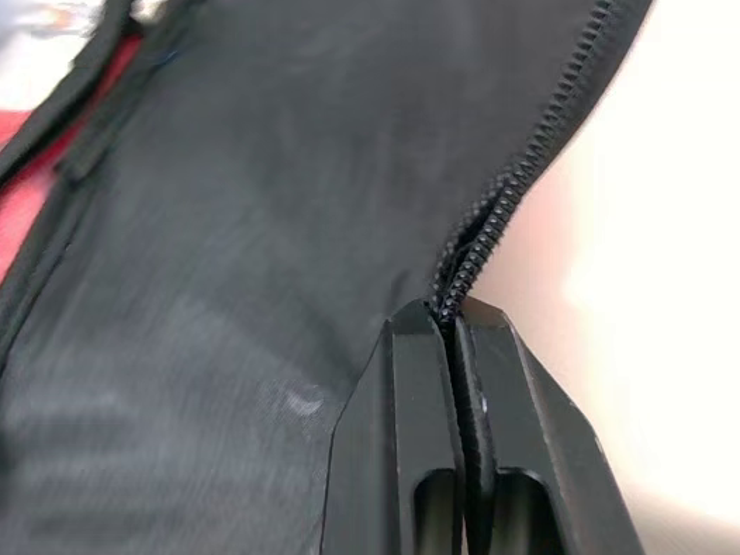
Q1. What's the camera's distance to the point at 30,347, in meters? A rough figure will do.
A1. 0.12 meters

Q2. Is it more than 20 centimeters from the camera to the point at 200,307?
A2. No

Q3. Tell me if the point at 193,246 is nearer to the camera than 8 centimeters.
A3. No

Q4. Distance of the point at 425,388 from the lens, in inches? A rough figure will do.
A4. 3 inches

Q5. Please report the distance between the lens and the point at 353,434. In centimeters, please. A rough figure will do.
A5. 7 centimeters

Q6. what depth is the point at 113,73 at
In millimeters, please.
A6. 160 millimeters

